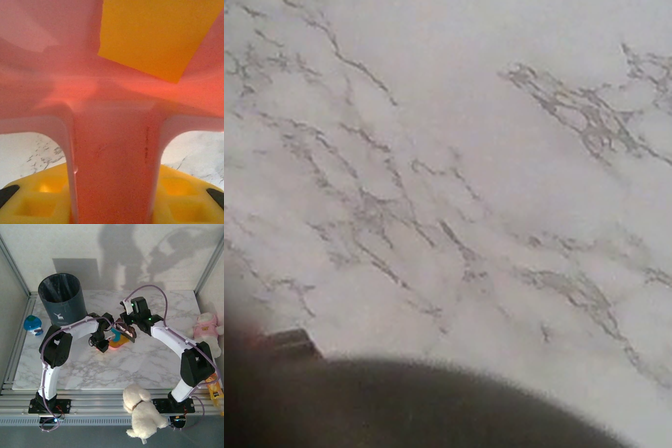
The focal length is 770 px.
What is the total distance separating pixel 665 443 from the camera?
28.1cm

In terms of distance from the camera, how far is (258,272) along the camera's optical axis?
0.943 ft

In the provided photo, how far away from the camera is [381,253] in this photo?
29.6 cm

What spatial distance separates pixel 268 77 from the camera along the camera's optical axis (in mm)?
322

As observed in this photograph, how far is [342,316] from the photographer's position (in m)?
0.28

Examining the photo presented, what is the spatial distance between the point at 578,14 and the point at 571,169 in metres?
0.08

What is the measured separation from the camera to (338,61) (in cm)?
32.9

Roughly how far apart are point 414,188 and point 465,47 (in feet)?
0.24

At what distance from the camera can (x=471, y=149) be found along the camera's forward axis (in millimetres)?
318

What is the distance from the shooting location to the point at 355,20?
0.34 m

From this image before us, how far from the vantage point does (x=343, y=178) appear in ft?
1.01

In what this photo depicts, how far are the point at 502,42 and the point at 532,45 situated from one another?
1.3cm

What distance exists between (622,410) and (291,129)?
0.543 ft

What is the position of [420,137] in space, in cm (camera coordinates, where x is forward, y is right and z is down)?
(31.8, -1.2, -3.6)

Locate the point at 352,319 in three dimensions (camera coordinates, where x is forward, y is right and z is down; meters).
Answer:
(0.285, -0.036, 0.035)

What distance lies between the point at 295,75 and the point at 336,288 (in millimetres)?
98

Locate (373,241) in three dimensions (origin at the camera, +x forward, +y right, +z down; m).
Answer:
(0.298, -0.029, 0.007)

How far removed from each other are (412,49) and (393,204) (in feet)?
0.25
